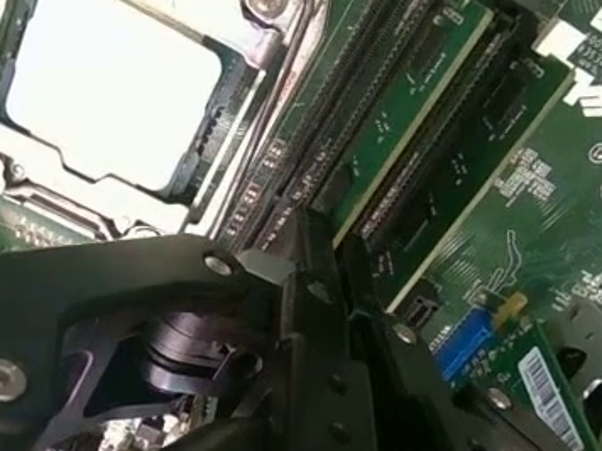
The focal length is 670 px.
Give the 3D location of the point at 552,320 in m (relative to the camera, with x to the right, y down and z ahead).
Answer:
(0.061, 0.023, 0.164)

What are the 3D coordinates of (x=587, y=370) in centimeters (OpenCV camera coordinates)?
(6.2, 3.1, 14.5)

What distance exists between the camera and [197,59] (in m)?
0.15

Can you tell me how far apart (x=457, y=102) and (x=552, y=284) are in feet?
0.20

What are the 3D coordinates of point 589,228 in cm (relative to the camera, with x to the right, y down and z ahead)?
(7.4, 0.1, 17.6)

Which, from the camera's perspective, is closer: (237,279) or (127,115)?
(237,279)

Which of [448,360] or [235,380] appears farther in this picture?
[448,360]

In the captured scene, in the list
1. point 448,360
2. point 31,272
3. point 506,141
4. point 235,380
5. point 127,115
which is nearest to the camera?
point 31,272

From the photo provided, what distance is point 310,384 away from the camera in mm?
91

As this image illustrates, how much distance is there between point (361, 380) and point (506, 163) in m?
0.06

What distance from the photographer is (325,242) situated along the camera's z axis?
0.15 m

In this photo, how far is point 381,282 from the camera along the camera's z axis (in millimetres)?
162

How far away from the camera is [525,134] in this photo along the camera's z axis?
134 millimetres

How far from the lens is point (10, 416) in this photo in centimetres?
6.7

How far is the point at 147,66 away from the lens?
0.15 m

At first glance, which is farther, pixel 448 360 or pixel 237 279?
pixel 448 360

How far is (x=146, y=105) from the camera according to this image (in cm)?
15.8

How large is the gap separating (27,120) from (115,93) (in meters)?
0.02

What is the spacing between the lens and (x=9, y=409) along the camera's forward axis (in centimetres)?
6.8

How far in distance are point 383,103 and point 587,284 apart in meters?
0.08

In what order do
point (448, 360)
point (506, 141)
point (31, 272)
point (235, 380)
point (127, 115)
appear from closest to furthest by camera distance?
point (31, 272), point (235, 380), point (506, 141), point (127, 115), point (448, 360)

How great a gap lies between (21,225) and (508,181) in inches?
5.11

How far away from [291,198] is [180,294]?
0.07 metres
